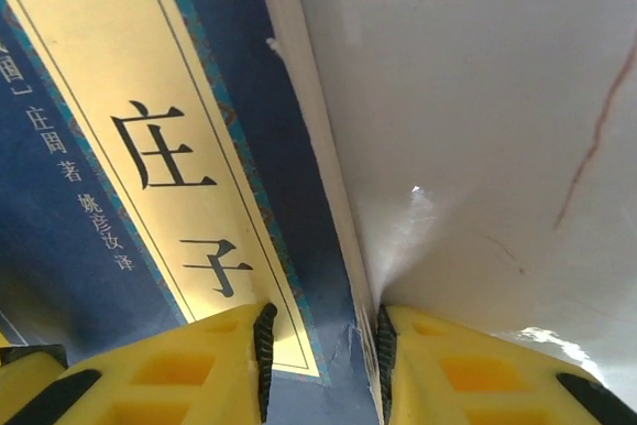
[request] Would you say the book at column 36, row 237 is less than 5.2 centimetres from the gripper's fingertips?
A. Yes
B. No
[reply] B. No
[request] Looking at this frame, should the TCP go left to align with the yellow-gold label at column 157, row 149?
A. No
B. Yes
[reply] B. Yes
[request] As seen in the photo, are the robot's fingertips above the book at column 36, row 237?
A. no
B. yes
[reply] A. no
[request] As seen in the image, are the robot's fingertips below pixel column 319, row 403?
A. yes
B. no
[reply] B. no
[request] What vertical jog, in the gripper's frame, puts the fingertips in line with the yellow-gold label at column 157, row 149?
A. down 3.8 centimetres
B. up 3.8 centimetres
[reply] B. up 3.8 centimetres
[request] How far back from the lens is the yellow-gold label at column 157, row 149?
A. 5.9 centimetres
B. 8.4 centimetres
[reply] B. 8.4 centimetres
